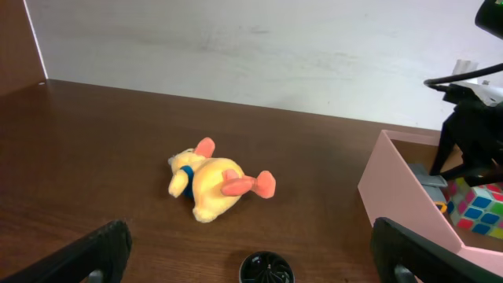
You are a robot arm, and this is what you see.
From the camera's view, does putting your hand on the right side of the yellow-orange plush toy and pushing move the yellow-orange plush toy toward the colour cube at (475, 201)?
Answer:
no
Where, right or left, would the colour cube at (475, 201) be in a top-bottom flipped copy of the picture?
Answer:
right
